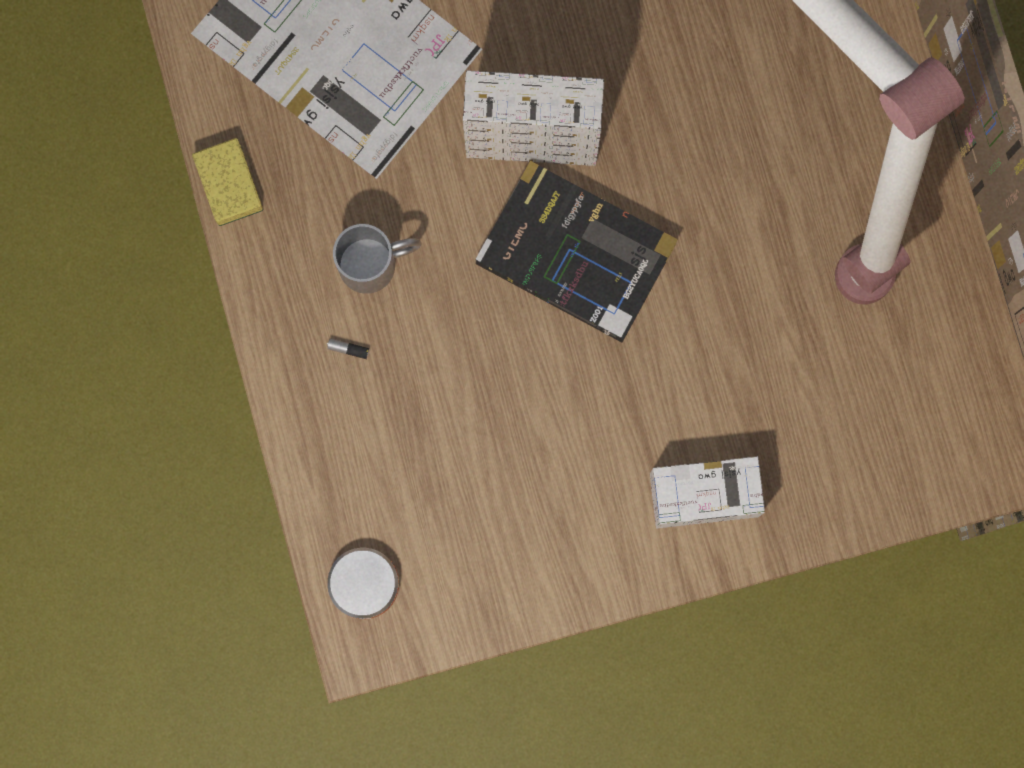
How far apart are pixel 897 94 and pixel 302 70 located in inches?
38.10

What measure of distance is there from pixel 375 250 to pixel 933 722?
4.031 ft

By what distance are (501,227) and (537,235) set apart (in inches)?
1.77

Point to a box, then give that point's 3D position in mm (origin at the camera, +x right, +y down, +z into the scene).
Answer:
(532, 117), at (24, -308, 2784)

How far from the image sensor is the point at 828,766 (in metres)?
3.606

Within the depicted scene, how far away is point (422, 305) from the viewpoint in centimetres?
296.2

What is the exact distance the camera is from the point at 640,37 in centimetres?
300.3

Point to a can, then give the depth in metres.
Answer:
(363, 583), 2.884 metres

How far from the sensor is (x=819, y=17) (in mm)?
2338

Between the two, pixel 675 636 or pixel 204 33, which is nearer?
pixel 204 33

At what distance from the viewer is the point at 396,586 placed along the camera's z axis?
9.469 feet

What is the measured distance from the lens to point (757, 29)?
9.856 feet

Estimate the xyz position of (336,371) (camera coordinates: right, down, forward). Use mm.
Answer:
(-215, -15, 2952)

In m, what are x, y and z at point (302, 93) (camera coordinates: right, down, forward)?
(-0.260, -0.361, 2.995)

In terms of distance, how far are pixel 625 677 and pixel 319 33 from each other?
3.772 ft

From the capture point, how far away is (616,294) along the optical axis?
2.931m

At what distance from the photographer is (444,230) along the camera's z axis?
297.3 centimetres

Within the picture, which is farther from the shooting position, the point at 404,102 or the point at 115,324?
the point at 115,324
